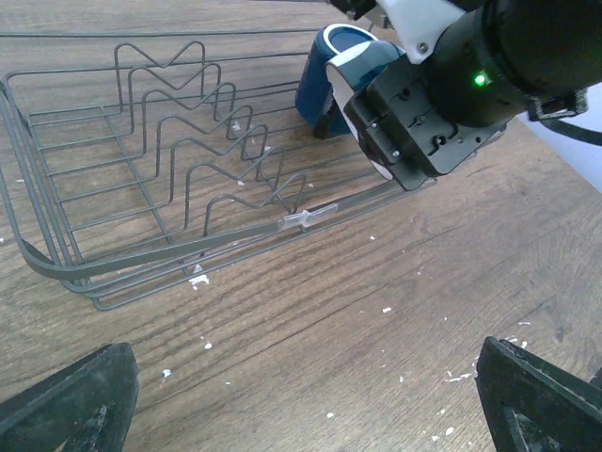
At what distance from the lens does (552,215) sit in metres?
0.498

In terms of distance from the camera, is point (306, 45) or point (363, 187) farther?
point (306, 45)

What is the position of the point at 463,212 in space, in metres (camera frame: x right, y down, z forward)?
(0.193, -0.020, 0.446)

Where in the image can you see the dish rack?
(56, 264)

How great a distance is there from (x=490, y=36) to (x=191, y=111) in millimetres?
337

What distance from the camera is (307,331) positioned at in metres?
0.301

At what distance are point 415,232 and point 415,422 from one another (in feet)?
0.631

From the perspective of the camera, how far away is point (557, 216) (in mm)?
500

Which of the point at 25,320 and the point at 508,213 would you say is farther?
the point at 508,213

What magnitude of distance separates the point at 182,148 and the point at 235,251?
0.432ft

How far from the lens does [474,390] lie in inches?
12.33

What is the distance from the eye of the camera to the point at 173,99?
1.352ft

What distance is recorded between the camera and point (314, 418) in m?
0.264

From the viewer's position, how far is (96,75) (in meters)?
0.401

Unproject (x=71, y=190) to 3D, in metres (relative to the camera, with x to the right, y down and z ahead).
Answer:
(-0.199, -0.033, 0.313)

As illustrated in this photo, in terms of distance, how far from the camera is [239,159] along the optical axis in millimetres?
390

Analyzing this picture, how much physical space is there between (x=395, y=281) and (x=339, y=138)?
19.7 cm

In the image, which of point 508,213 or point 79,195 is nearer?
point 79,195
